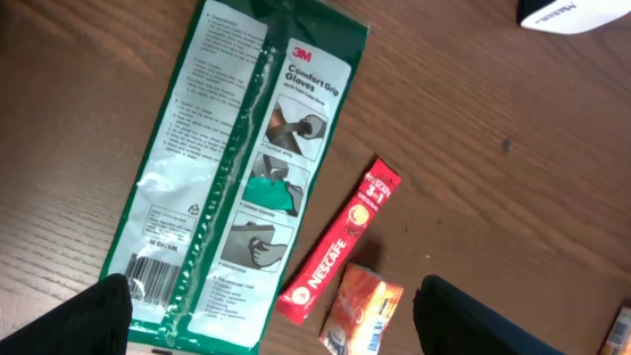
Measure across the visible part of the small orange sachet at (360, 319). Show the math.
Real span ~ 5.0 cm
Edge pixels: (330, 308), (384, 329)
Span in the image = sqrt((384 - 330)**2 + (329 - 308)**2) = 58 px
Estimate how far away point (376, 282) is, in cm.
28.6
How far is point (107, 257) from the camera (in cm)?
26.4
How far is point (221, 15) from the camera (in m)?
0.278
